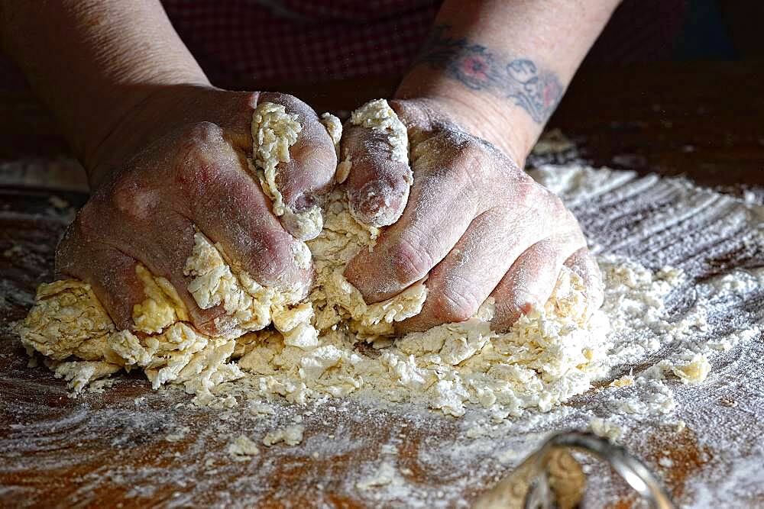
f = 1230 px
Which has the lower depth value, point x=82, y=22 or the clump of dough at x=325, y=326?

clump of dough at x=325, y=326

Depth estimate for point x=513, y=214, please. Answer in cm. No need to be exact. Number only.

53

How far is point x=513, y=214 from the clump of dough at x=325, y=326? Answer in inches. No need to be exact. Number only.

4

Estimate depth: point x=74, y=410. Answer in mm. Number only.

485

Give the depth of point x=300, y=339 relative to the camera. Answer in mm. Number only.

512

